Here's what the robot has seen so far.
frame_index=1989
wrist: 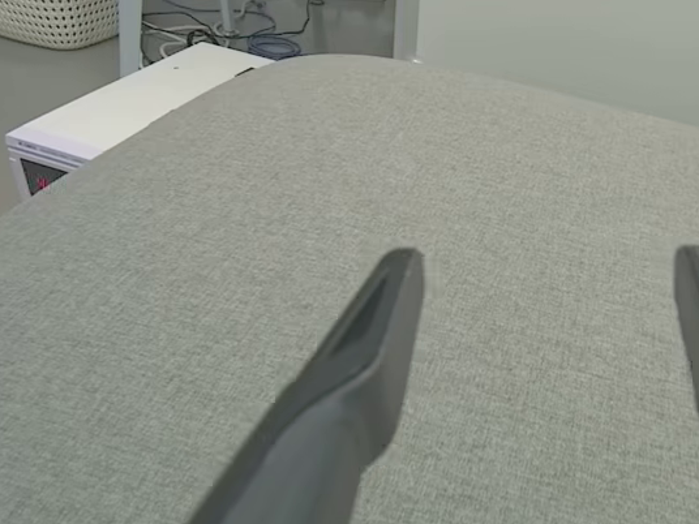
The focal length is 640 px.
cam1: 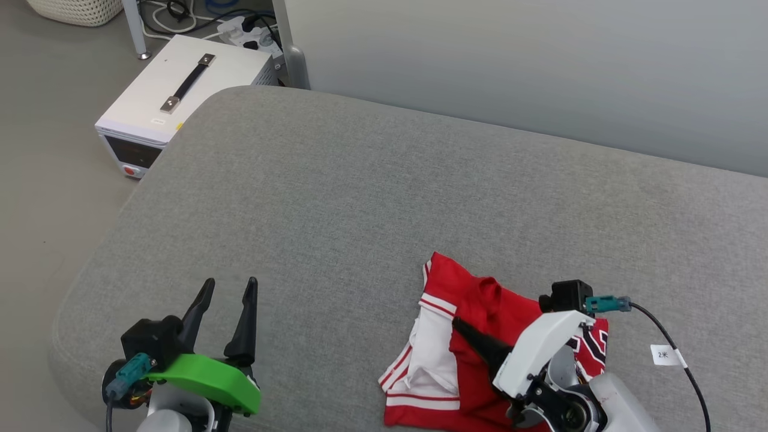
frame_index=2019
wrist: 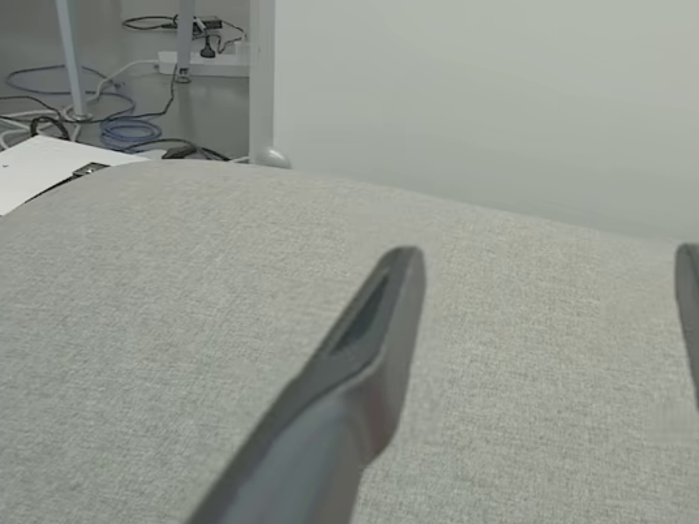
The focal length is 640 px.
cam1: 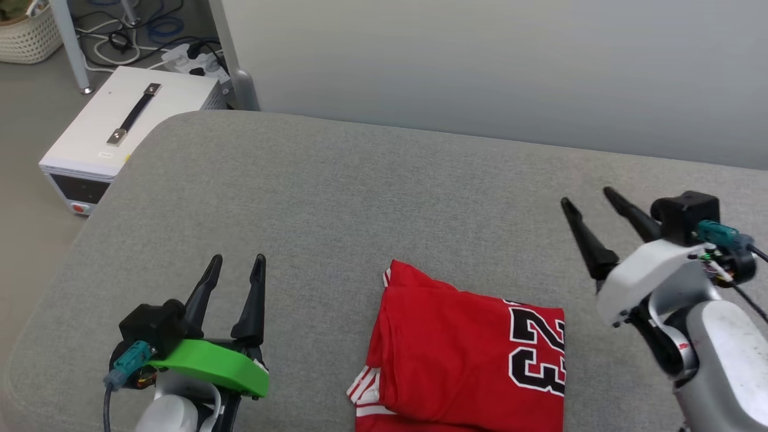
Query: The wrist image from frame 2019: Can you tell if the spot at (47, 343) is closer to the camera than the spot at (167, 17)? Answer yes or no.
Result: yes
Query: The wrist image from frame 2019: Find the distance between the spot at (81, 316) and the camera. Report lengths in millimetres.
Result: around 363mm
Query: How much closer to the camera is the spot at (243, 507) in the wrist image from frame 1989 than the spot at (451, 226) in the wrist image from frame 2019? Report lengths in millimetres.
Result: 385mm
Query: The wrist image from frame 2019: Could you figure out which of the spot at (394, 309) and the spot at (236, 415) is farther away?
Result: the spot at (236, 415)
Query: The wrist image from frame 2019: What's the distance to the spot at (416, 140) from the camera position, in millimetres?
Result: around 743mm
